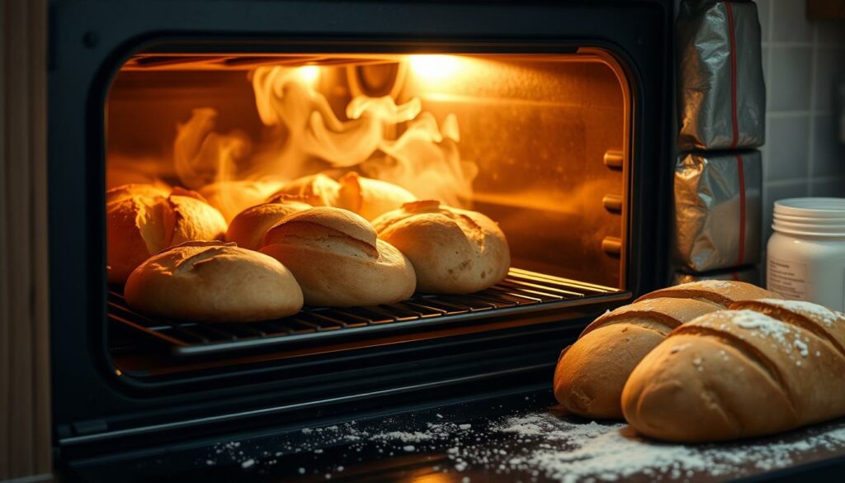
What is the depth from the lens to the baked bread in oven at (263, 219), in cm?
149.6
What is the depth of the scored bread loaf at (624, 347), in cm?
121.4
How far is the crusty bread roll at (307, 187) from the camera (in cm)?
171.1
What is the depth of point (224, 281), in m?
1.254
